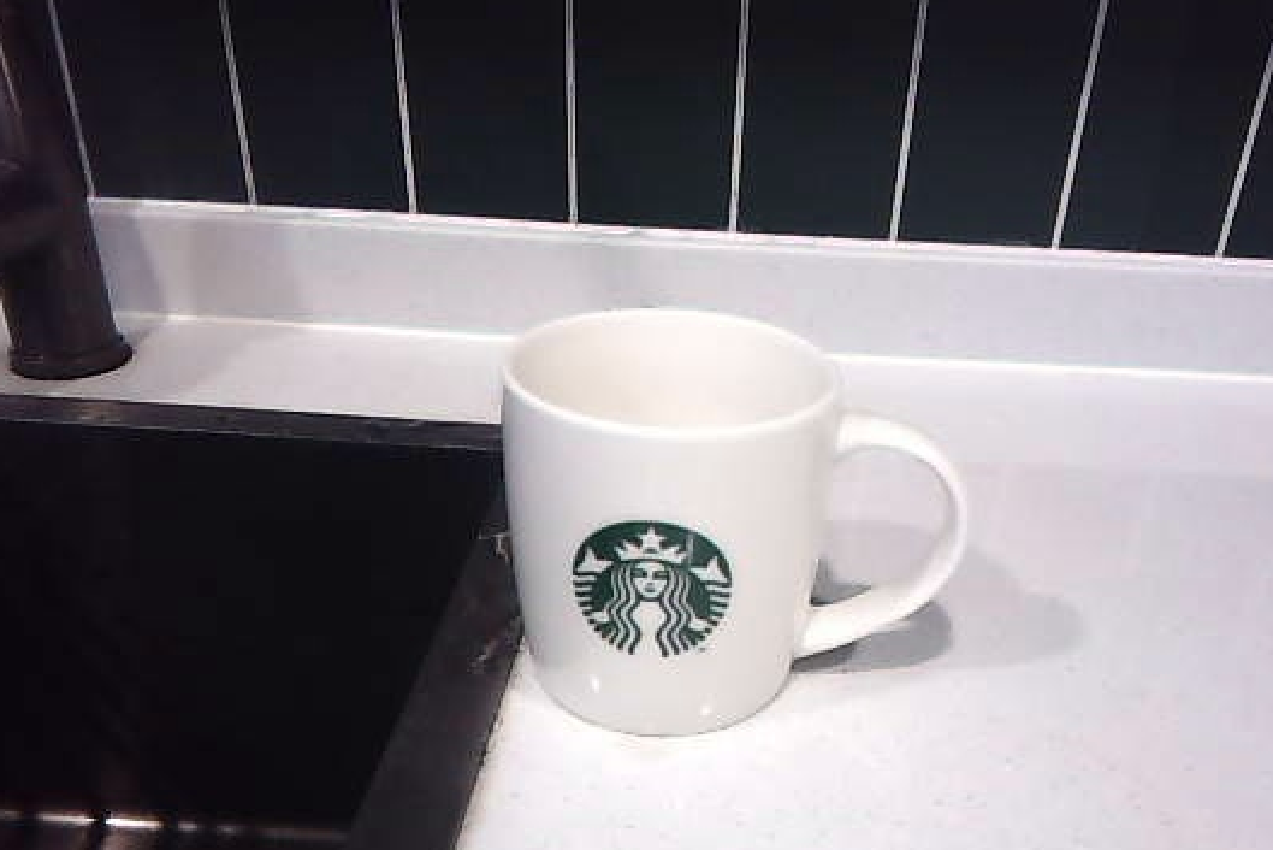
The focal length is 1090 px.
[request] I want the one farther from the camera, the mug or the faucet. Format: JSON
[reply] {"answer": "faucet"}
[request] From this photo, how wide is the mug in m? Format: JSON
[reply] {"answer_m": 0.118}
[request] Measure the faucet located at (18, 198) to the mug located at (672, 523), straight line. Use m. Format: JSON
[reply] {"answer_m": 0.348}
